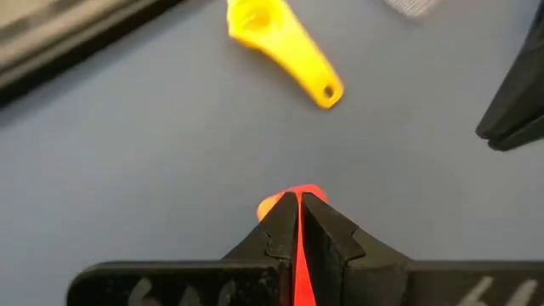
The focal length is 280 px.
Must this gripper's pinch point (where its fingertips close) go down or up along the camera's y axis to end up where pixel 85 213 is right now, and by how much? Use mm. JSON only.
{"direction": "down", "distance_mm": 21}

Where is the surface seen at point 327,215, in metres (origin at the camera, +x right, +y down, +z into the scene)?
(0.016, 0.018, 0.082)

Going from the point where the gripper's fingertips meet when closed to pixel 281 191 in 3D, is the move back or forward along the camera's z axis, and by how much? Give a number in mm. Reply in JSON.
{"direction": "forward", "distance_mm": 102}

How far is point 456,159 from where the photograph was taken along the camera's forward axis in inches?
9.40

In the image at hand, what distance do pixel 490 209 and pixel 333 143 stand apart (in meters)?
0.14

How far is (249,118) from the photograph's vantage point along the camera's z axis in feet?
0.75

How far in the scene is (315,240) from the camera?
0.08 metres

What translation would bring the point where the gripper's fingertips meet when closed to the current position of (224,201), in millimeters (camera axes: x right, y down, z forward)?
(-47, 15, 95)

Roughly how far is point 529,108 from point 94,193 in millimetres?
242

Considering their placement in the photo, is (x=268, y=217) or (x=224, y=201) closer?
(x=268, y=217)

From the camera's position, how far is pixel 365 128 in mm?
238

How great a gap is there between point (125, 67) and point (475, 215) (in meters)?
0.32

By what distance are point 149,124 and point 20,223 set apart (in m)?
0.11

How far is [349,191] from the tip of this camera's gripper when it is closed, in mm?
119

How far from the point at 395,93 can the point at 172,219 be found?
22.0 cm

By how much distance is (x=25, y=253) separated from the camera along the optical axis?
178 mm

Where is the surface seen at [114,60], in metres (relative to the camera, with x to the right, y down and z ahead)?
(-0.135, -0.080, 0.231)

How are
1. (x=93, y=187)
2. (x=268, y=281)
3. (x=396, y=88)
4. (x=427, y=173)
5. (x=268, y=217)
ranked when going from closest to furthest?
1. (x=268, y=281)
2. (x=268, y=217)
3. (x=93, y=187)
4. (x=427, y=173)
5. (x=396, y=88)

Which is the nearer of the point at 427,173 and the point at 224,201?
the point at 224,201

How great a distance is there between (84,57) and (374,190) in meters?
0.26

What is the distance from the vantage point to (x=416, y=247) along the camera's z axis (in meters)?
0.21

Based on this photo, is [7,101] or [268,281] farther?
[7,101]

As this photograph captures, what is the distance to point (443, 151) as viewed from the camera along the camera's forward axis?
24.0 cm

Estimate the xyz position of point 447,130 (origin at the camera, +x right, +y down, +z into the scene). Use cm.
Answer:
(15.7, -2.3, 24.8)

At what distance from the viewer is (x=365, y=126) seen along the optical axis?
23.9cm

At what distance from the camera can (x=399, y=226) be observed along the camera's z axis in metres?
0.21

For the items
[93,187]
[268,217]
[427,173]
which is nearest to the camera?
[268,217]
